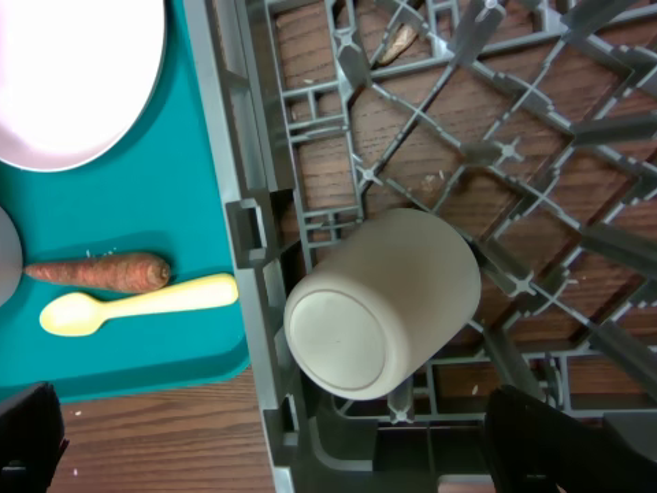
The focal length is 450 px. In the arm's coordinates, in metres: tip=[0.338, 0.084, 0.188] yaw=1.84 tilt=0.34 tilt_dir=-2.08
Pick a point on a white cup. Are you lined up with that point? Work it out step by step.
White cup: at (382, 301)
Going straight down, the gripper lands at: (323, 294)
Gap right in the image ≈ 0.023 m
Gap up in the image ≈ 0.000 m
Image right, in the arm's axes = (cos(yaw), sin(yaw)) = (cos(1.84), sin(1.84)) = (-0.266, 0.964)
Image up, in the arm's axes = (-sin(yaw), cos(yaw)) = (-0.964, -0.266)
Move = gap right · image right + gap up · image up = 0.023 · (-0.266, 0.964) + 0.000 · (-0.964, -0.266) = (-0.006, 0.022) m
Goal = tip + move = (0.338, 0.084) + (-0.006, 0.022) = (0.332, 0.106) m
Distance to move = √((-0.006)² + 0.022²) = 0.023 m
Lined up (within 0.02 m)? 0.023 ≥ 0.02, so no
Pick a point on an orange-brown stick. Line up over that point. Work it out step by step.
Orange-brown stick: at (130, 273)
Going straight down, the gripper lands at: (323, 294)
Gap right in the image ≈ -0.138 m
Gap up in the image ≈ -0.024 m, ignoring height (the point only appears above the landing spot because of the viewpoint)
Image right, in the arm's axes = (cos(yaw), sin(yaw)) = (cos(1.84), sin(1.84)) = (-0.266, 0.964)
Image up, in the arm's axes = (-sin(yaw), cos(yaw)) = (-0.964, -0.266)
Move = gap right · image right + gap up · image up = -0.138 · (-0.266, 0.964) + (-0.024) · (-0.964, -0.266) = (0.060, -0.127) m
Goal = tip + move = (0.338, 0.084) + (0.060, -0.127) = (0.398, -0.043) m
Distance to move = √(0.060² + (-0.127)²) = 0.140 m
Lined up to begin with (within 0.02 m)? 0.140 ≥ 0.02, so no
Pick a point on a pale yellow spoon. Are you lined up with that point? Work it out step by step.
Pale yellow spoon: at (75, 314)
Going straight down, the gripper lands at: (323, 294)
Gap right in the image ≈ -0.194 m
Gap up in the image ≈ -0.063 m
Image right, in the arm's axes = (cos(yaw), sin(yaw)) = (cos(1.84), sin(1.84)) = (-0.266, 0.964)
Image up, in the arm's axes = (-sin(yaw), cos(yaw)) = (-0.964, -0.266)
Move = gap right · image right + gap up · image up = -0.194 · (-0.266, 0.964) + (-0.063) · (-0.964, -0.266) = (0.112, -0.170) m
Goal = tip + move = (0.338, 0.084) + (0.112, -0.170) = (0.450, -0.086) m
Distance to move = √(0.112² + (-0.170)²) = 0.204 m
Lined up (within 0.02 m)? 0.204 ≥ 0.02, so no
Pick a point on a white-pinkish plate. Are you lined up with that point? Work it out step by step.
White-pinkish plate: at (45, 63)
Going straight down, the gripper lands at: (323, 294)
Gap right in the image ≈ -0.211 m
Gap up in the image ≈ 0.115 m
Image right, in the arm's axes = (cos(yaw), sin(yaw)) = (cos(1.84), sin(1.84)) = (-0.266, 0.964)
Image up, in the arm's axes = (-sin(yaw), cos(yaw)) = (-0.964, -0.266)
Move = gap right · image right + gap up · image up = -0.211 · (-0.266, 0.964) + 0.115 · (-0.964, -0.266) = (-0.055, -0.234) m
Goal = tip + move = (0.338, 0.084) + (-0.055, -0.234) = (0.283, -0.150) m
Distance to move = √((-0.055)² + (-0.234)²) = 0.240 m
Lined up (within 0.02 m)? 0.240 ≥ 0.02, so no
